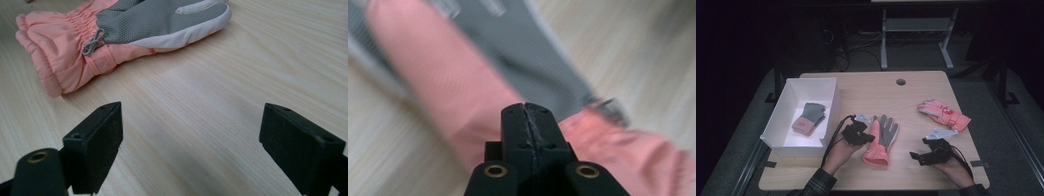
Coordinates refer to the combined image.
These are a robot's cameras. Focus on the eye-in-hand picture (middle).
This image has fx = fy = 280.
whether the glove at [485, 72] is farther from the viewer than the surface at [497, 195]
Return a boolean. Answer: true
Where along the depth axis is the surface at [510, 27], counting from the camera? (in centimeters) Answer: Approximately 18.5 cm.
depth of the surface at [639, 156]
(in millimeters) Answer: Somewhere near 165 mm.
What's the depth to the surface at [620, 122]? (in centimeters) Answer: Roughly 18.4 cm.
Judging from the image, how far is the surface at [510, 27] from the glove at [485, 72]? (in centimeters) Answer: About 5.3 cm.
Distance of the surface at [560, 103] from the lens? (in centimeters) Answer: 17.3 cm, roughly.
